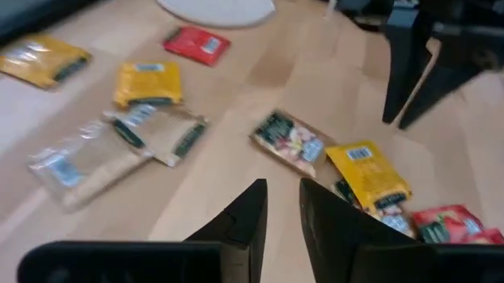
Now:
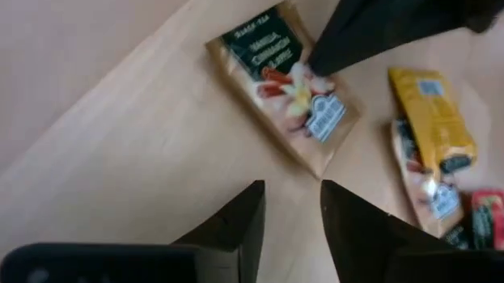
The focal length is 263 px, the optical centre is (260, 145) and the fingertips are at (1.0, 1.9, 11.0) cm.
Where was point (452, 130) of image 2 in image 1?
[383, 176]
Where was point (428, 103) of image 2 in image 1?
[358, 164]
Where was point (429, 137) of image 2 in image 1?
[361, 188]
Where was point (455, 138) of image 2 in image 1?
[386, 184]
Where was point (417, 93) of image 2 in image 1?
[348, 160]
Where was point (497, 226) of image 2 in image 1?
[452, 234]
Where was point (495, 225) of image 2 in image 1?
[450, 233]
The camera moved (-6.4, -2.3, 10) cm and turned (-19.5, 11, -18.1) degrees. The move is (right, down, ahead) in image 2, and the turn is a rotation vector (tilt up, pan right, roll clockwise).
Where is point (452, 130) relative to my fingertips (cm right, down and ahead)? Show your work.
In image 1: (383, 176)
Lens distortion: small
Without the rotation = (383, 176) rotated by (19.5, -11, 18.1) degrees = (325, 115)
Parallax in x = 325 - 452 = -127 px
Pixels from centre = 325 - 260 = 65 px
Depth = (focal length * move right - pixels from centre * move ahead) / parallax = (263 * (-6.4) - 65 * 10) / (-127) = (-1683.2 - 650) / (-127) = -2333.2 / (-127) = 18.4 cm
Right of the camera: about 13.7 cm
Down from the camera: about -1.1 cm
Offset = (right, down, depth) - fingertips = (13.7, -1.1, 18.4) - (1.0, 1.9, 11.0) = (12.7, -3.0, 7.4) cm
Between the fingers? no
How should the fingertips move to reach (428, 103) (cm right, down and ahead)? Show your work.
In image 1: (358, 164)
Lens distortion: small
Without the rotation = (358, 164) rotated by (19.5, -11, 18.1) degrees = (309, 97)
Parallax in x = 309 - 428 = -119 px
Pixels from centre = 309 - 260 = 49 px
Depth = (focal length * move right - pixels from centre * move ahead) / parallax = (263 * (-6.4) - 49 * 10) / (-119) = (-1683.2 - 490) / (-119) = -2173.2 / (-119) = 18.3 cm
Right of the camera: about 11.9 cm
Down from the camera: about -3.0 cm
Offset = (right, down, depth) - fingertips = (11.9, -3.0, 18.3) - (1.0, 1.9, 11.0) = (10.9, -4.9, 7.3) cm
Between the fingers? no
